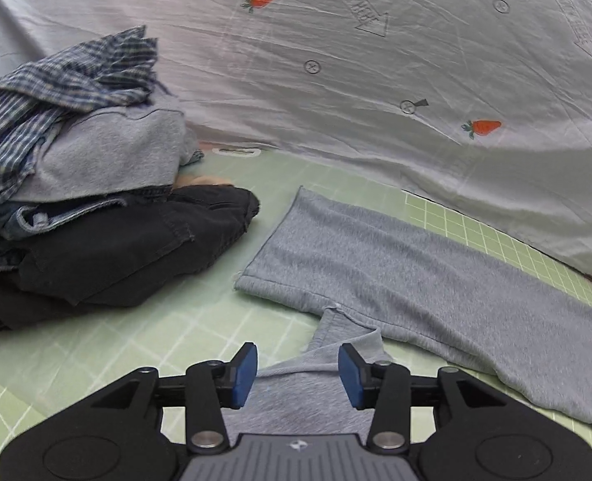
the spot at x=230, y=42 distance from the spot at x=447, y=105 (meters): 0.441
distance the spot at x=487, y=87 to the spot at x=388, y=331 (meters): 0.488
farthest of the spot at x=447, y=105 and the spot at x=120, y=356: spot at x=447, y=105
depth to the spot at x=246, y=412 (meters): 0.197
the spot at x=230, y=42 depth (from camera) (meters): 0.531
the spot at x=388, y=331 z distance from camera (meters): 0.277
